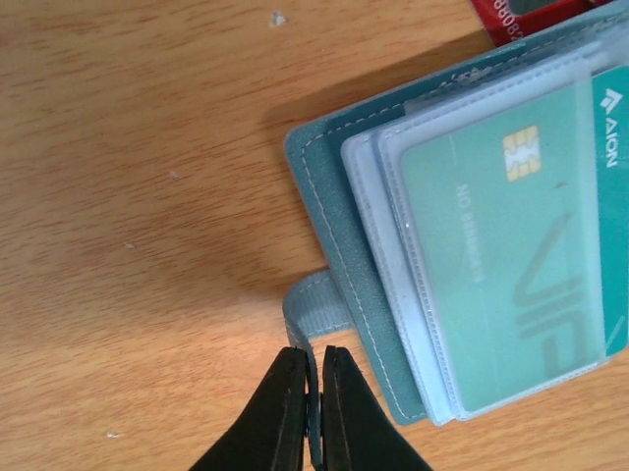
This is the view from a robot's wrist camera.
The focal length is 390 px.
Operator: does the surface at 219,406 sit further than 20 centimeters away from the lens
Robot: No.
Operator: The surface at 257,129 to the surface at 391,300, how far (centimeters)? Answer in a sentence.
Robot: distance from the surface at 257,129 to the surface at 391,300 is roughly 5.5 centimeters
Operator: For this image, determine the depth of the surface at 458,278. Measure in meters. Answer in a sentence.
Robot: The surface at 458,278 sits 0.096 meters from the camera.
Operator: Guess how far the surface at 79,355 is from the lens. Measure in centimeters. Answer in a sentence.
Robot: In camera coordinates, the surface at 79,355 has a depth of 11.5 centimeters.
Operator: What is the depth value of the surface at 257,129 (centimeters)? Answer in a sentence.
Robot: The surface at 257,129 is at a depth of 9.4 centimeters.
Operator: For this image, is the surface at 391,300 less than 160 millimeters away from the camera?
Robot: Yes.
